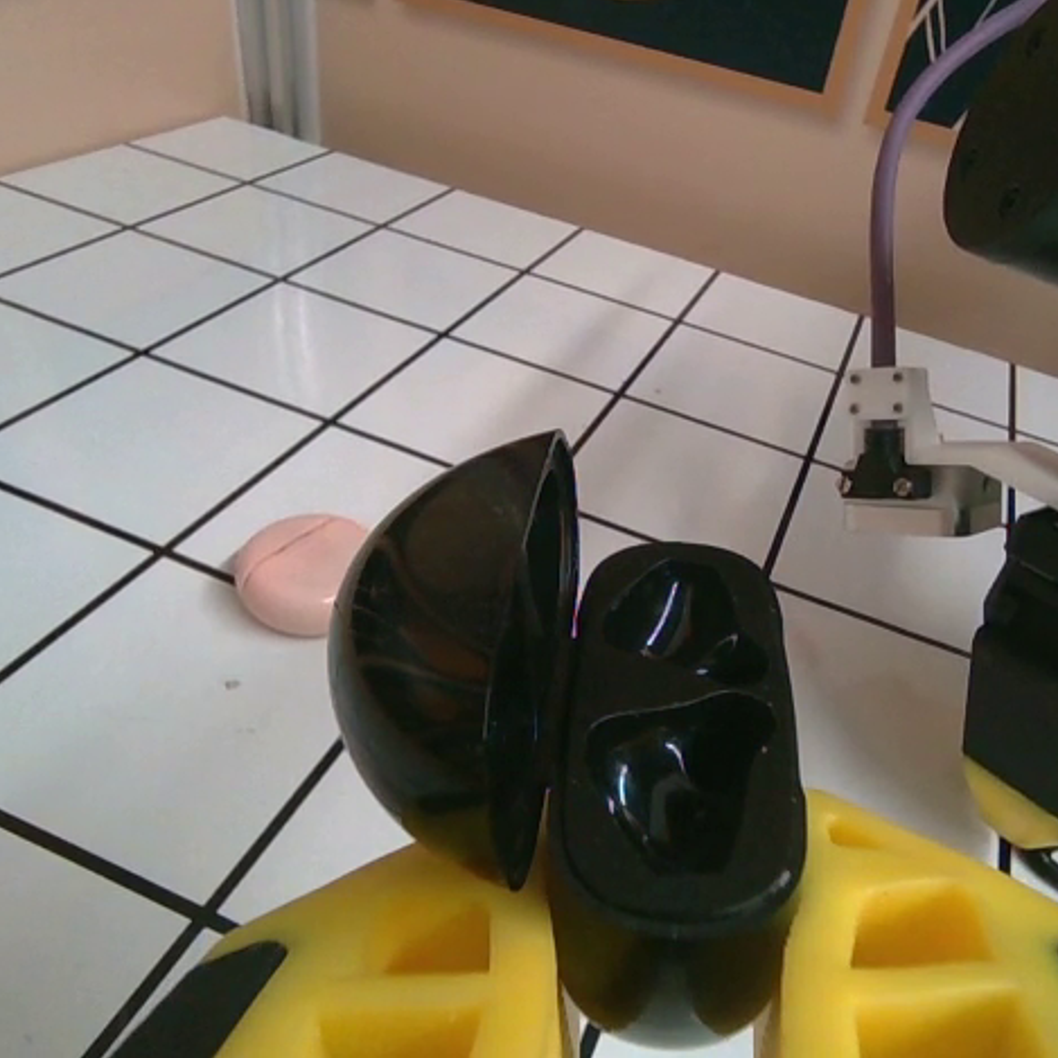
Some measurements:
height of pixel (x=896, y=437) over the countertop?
Approximately 0.100 metres

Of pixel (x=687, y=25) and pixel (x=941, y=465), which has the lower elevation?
Pixel (x=941, y=465)

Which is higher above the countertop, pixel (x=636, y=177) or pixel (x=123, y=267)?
Pixel (x=636, y=177)

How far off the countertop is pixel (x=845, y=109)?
Approximately 0.103 metres

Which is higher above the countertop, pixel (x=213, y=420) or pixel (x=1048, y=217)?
Pixel (x=1048, y=217)

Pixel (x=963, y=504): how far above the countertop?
Approximately 0.087 metres

